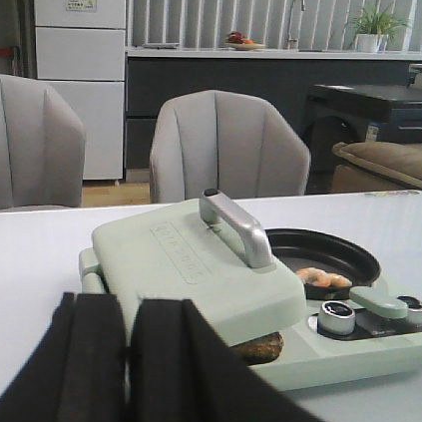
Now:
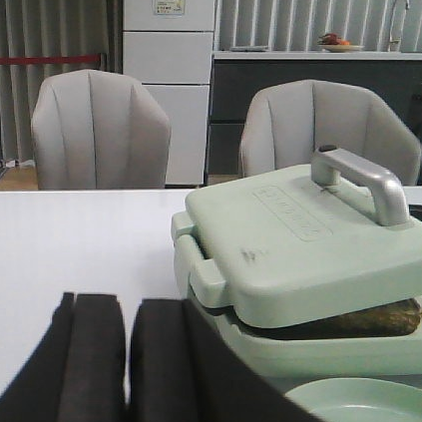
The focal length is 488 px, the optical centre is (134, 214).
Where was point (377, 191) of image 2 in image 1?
[247, 238]
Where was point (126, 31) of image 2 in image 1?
[38, 26]
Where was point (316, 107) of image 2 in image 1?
[219, 116]
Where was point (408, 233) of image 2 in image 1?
[270, 276]
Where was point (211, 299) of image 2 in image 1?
hidden
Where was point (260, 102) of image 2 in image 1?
[168, 112]
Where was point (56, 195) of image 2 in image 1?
out of view
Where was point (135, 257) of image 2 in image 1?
[48, 287]
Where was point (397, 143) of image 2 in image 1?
[289, 150]
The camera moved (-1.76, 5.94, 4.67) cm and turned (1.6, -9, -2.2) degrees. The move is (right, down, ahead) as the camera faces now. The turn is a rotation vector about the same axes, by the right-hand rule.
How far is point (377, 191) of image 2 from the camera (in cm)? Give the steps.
In image 1: (247, 238)
Lens distortion: small
With the camera's turn undone = (247, 238) rotated by (-1.6, 9, 2.2) degrees = (330, 259)
Shift in y = 259 - 191 = 68 px
Pixels from centre = 259 - 214 = 45 px
Depth = (focal length * move down - pixels from centre * move ahead) / shift = (488 * 5.94 - 45 * 4.67) / 68 = (2898.72 - 210.15) / 68 = 2688.57 / 68 = 39.5 cm
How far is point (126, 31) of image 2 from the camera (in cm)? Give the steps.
In image 1: (38, 26)
Lens distortion: small
With the camera's turn undone = (38, 26) rotated by (-1.6, 9, 2.2) degrees = (123, 43)
Shift in y = 43 - 31 = 12 px
Pixels from centre = 43 - 214 = -171 px
Depth = (focal length * move down - pixels from centre * move ahead) / shift = (488 * 5.94 - (-171) * 4.67) / 12 = (2898.72 - (-798.57)) / 12 = 3697.29 / 12 = 308.1 cm
